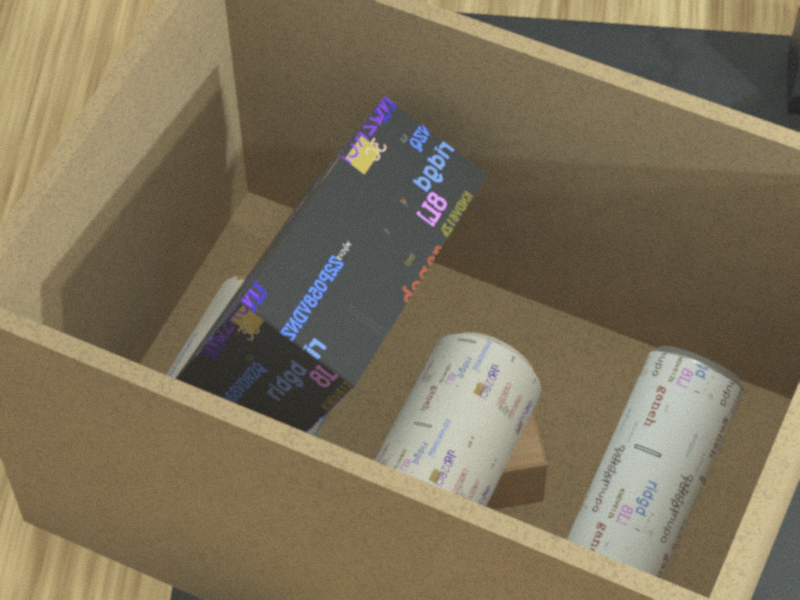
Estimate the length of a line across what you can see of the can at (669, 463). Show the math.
True span ≈ 5.2 cm
Endpoints: (612, 438), (706, 479)
Span in the image = √((706 - 612)² + (479 - 438)²) = 103 px
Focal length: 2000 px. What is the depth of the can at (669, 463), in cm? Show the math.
Distance from the camera = focal length · true span / span in the image = 2000 · 5.2 / 103 = 101.0 cm
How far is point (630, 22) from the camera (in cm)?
130.1
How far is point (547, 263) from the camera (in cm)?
114.2
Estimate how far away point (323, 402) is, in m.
0.967
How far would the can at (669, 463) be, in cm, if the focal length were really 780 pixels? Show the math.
Distance from the camera = focal length · true span / span in the image = 780 · 5.2 / 103 = 39.4 cm
